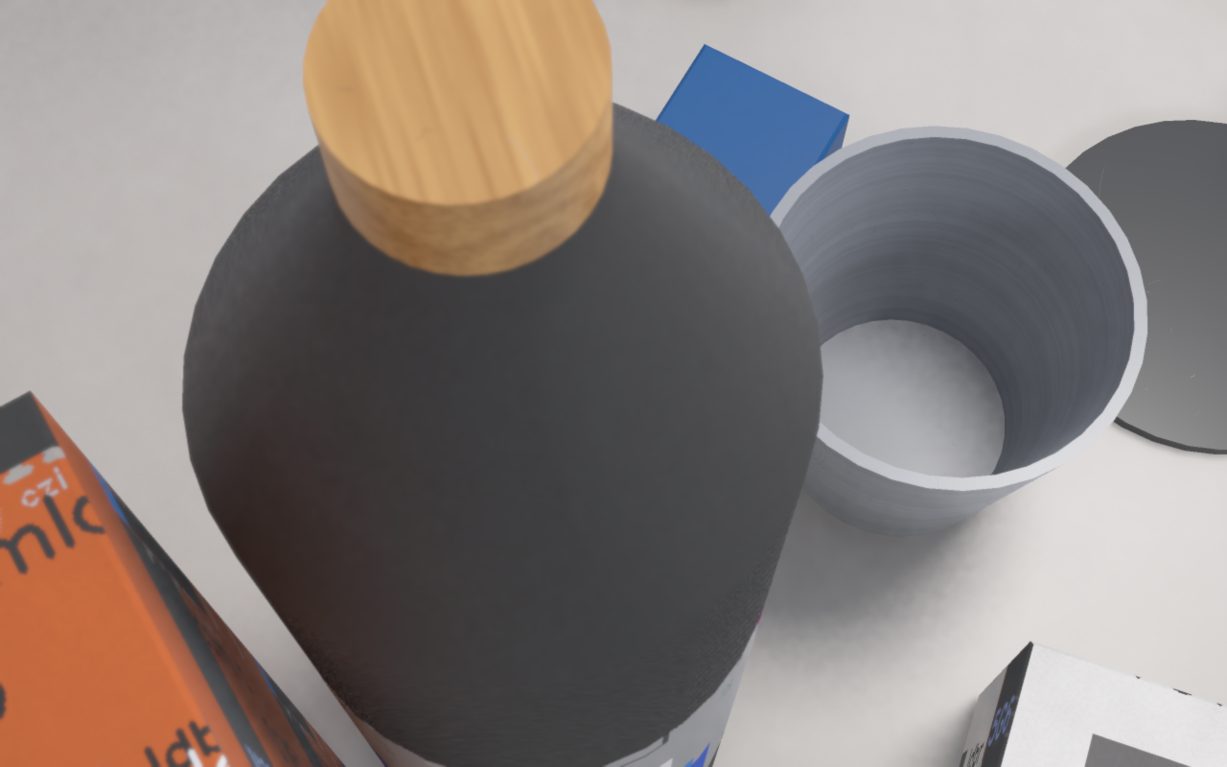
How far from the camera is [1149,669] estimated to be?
46.8 cm

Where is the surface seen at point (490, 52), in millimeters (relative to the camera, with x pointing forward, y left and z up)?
(175, 12, 32)

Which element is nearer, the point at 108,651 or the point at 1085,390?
the point at 108,651

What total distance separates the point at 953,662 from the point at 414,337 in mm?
304

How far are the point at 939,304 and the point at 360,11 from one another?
13.06 inches

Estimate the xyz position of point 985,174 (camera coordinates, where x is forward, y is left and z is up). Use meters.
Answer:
(0.440, -0.091, 0.051)

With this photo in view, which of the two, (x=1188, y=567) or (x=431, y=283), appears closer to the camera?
(x=431, y=283)

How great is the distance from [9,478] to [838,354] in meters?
0.324

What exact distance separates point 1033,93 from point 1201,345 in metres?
0.090

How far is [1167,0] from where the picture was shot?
1.776ft

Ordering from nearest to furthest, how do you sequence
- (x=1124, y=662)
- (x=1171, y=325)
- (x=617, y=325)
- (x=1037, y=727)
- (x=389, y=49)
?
(x=389, y=49)
(x=617, y=325)
(x=1037, y=727)
(x=1124, y=662)
(x=1171, y=325)

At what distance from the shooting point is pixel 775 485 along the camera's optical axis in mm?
236

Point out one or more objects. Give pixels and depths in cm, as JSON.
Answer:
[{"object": "bottle", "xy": [504, 396], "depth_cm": 20.0}]

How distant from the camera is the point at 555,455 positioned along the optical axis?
20.8 cm

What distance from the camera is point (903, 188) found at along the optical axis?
0.447m

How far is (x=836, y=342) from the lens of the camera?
49.7 cm

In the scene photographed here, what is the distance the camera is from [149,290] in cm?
50.6

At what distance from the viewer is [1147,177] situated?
0.515 metres
